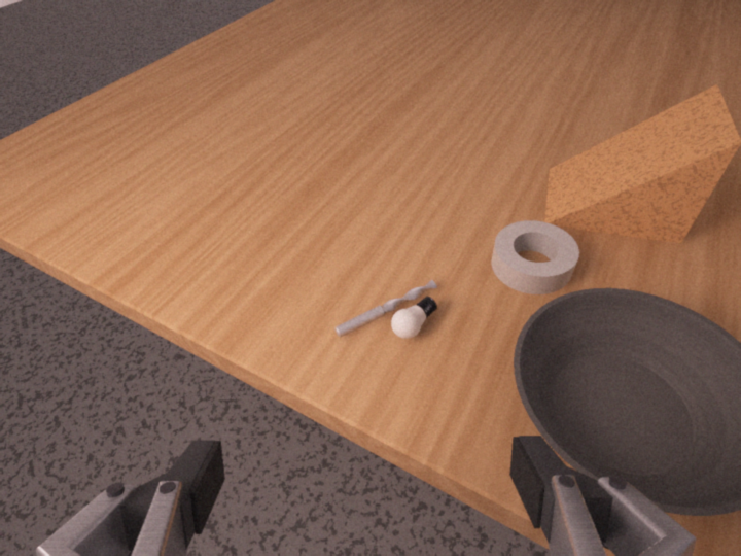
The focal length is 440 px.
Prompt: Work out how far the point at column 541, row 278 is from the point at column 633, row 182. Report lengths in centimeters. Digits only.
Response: 10.2

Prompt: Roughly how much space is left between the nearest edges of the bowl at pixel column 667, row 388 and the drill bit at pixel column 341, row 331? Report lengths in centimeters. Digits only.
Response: 7.8

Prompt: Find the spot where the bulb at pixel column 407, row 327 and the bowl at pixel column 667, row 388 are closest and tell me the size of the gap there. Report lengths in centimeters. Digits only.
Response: 6.3

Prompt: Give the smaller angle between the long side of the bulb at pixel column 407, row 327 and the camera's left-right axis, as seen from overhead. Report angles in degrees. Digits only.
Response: 42

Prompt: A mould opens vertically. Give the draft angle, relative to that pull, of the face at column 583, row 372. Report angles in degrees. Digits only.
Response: 90

